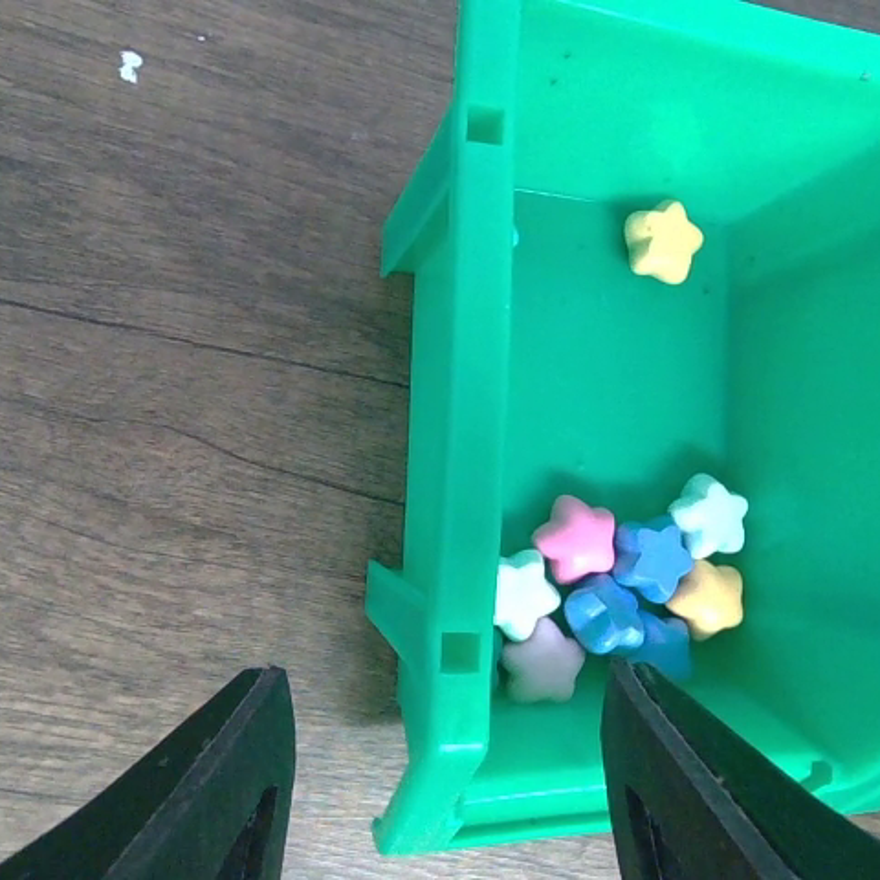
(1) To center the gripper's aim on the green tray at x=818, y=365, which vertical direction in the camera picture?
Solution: up
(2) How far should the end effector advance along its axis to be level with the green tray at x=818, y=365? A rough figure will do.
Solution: approximately 4 inches
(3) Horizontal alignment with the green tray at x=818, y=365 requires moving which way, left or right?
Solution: right
